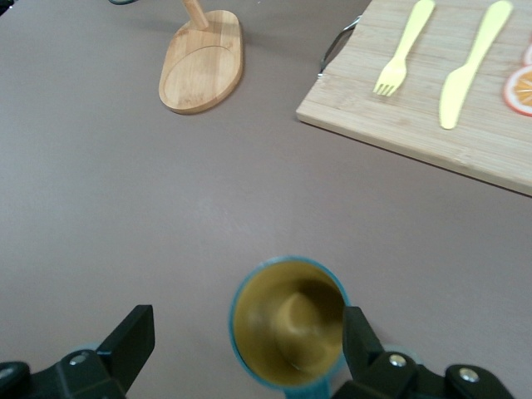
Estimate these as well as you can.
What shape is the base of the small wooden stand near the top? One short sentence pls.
It's a rounded oval.
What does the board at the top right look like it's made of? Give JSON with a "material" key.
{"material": "wood"}
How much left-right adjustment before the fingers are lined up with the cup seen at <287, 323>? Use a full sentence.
Taken left-right from the claw, the cup seen at <287, 323> is located 0.026 m right.
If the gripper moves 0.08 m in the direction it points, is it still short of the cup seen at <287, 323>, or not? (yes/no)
yes
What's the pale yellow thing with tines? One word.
Fork
